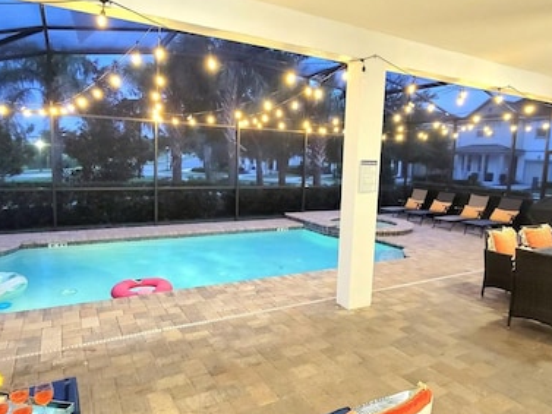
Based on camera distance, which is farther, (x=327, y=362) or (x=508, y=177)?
(x=508, y=177)

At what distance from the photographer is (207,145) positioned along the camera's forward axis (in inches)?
373

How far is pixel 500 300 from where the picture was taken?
4.52 meters

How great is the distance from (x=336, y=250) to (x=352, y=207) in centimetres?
414

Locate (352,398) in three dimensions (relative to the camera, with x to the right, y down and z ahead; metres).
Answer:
(0.51, 1.26, 2.58)

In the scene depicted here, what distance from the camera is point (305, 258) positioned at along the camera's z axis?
25.3ft

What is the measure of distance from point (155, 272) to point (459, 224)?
7.44m

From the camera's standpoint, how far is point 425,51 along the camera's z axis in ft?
14.1

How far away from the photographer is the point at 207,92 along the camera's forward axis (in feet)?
30.5

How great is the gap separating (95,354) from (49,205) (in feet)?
19.3

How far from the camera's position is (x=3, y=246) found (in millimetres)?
6591

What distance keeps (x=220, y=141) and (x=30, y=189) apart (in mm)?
4066

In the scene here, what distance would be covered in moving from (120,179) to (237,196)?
2.73 meters

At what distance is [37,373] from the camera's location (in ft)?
9.31

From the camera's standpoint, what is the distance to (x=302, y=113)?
10615 millimetres

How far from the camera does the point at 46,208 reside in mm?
7957

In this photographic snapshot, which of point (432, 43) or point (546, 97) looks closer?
point (432, 43)

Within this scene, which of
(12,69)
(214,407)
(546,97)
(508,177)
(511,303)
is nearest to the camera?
(214,407)

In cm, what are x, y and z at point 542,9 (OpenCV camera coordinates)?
(221, -163, 321)

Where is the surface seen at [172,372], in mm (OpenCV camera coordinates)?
(-752, 1206, 2895)

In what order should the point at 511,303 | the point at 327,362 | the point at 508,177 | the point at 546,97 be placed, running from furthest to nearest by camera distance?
the point at 508,177 → the point at 546,97 → the point at 511,303 → the point at 327,362

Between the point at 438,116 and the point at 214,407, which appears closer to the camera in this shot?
the point at 214,407

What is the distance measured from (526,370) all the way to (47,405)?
10.5ft
